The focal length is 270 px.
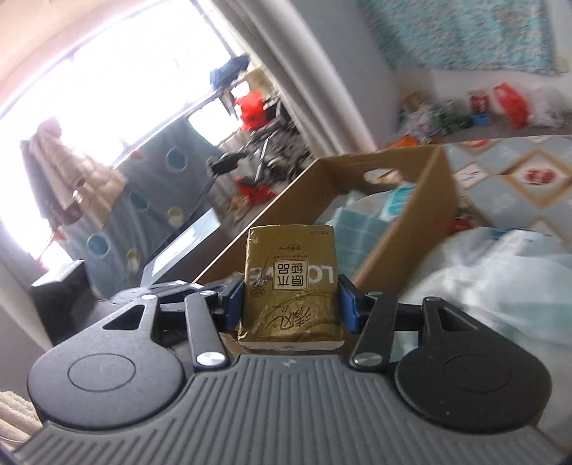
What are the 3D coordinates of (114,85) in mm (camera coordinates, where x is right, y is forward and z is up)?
(-1787, 2032, 1390)

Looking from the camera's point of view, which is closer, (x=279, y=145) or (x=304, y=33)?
(x=304, y=33)

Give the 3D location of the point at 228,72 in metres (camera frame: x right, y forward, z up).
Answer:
(-0.540, 2.047, 1.317)

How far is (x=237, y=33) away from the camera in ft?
4.50

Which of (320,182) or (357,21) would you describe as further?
(357,21)

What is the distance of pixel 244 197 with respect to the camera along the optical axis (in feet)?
7.64

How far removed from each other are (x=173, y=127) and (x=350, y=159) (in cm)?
210.9

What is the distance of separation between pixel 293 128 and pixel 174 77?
1561 millimetres

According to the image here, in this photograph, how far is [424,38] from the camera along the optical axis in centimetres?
128.4

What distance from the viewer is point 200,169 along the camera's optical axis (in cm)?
228.8

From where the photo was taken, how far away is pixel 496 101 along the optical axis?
4.001ft

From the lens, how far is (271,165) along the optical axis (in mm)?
2000

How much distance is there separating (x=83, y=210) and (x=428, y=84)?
2.80 meters

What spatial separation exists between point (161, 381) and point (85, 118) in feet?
9.65

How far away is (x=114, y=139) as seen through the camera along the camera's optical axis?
2146mm

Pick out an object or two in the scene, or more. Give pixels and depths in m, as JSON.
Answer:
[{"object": "diamond-patterned cover", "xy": [518, 172], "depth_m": 0.357}, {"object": "gold-wrapped tissue pack", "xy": [290, 283], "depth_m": 0.123}]

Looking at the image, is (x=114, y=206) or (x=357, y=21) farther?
(x=114, y=206)

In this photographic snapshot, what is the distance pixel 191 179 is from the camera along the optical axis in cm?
225.8
